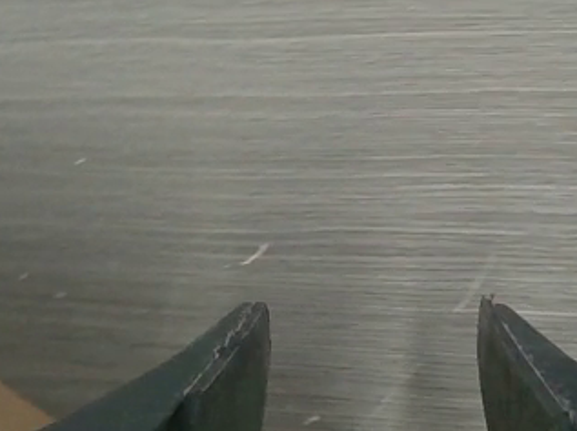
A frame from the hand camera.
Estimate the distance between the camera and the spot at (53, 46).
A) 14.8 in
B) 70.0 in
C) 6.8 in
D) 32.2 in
A
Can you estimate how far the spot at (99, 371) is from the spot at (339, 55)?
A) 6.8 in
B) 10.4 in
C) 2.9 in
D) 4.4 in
A
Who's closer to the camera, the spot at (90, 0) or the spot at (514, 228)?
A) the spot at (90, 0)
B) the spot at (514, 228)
B
